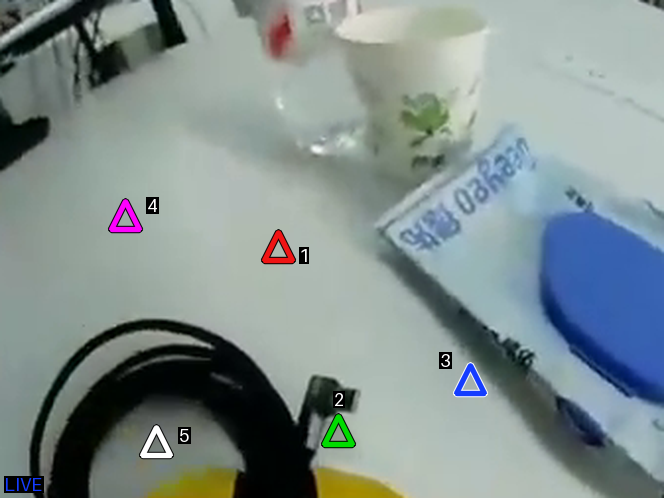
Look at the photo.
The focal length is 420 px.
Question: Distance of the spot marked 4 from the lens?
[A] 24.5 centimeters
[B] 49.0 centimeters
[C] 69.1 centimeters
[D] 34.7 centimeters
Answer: [A] 24.5 centimeters

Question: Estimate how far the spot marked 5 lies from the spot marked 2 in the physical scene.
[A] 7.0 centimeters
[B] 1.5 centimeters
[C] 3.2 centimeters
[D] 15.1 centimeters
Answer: [A] 7.0 centimeters

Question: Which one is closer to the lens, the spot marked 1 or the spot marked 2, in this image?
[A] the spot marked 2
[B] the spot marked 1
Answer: [A] the spot marked 2

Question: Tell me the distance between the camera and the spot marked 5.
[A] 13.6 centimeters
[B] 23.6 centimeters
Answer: [A] 13.6 centimeters

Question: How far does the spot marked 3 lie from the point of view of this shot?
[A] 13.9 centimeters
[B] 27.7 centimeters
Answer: [A] 13.9 centimeters

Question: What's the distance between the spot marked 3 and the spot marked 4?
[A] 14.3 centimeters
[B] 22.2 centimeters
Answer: [B] 22.2 centimeters

